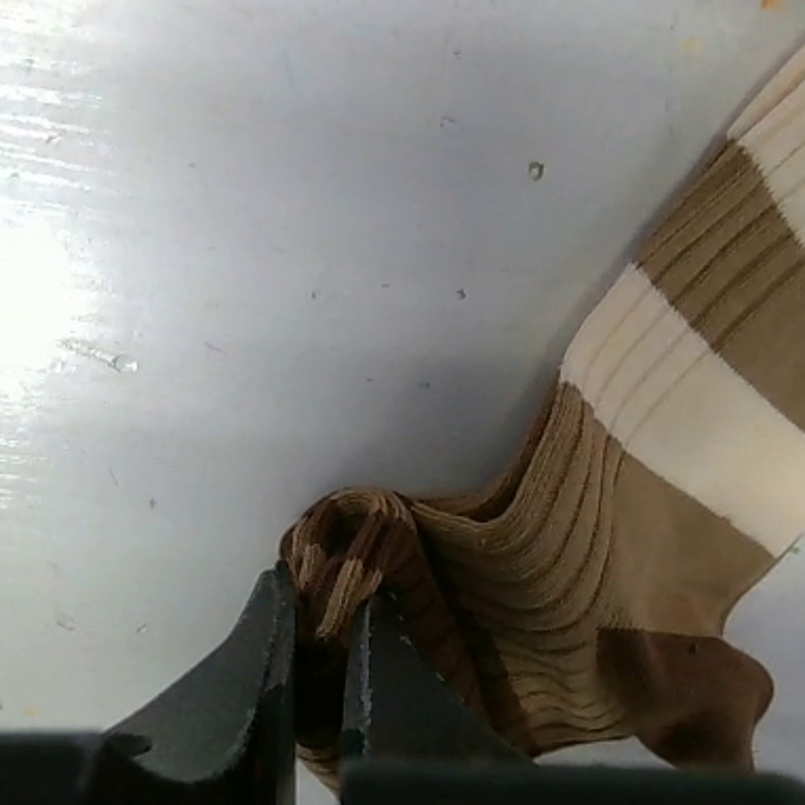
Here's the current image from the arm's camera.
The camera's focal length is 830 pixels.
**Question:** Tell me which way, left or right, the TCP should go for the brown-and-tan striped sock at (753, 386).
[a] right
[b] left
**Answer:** a

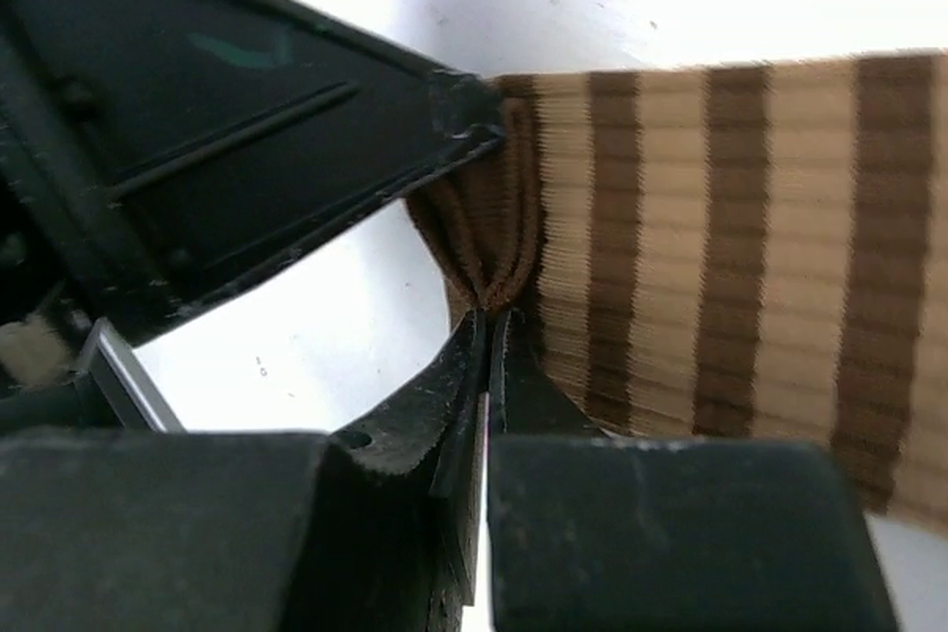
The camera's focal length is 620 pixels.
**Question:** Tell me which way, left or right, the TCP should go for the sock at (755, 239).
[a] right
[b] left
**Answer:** a

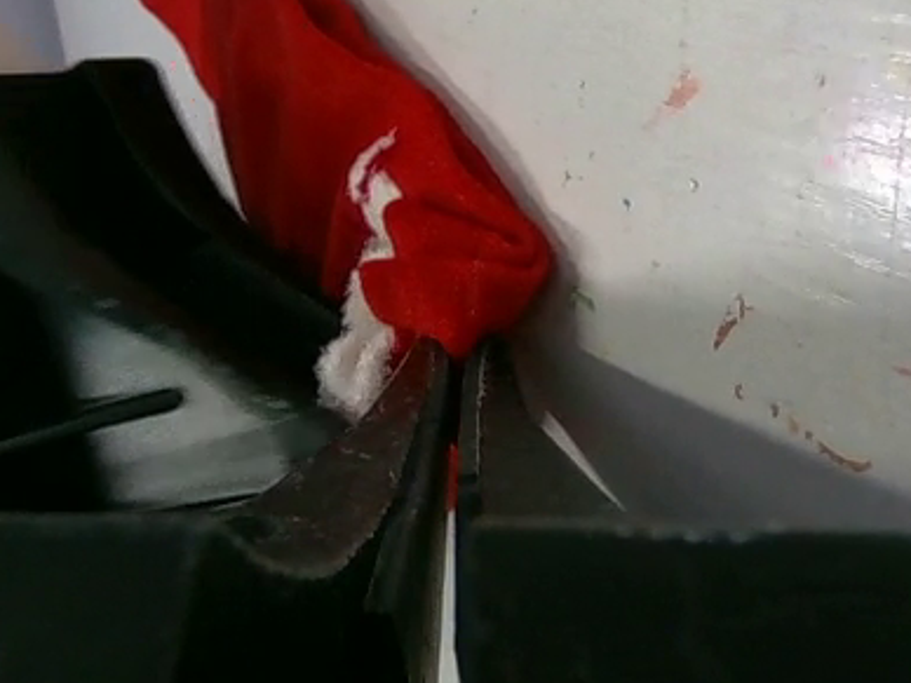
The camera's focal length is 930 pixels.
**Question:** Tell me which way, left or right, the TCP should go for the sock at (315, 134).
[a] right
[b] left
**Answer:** b

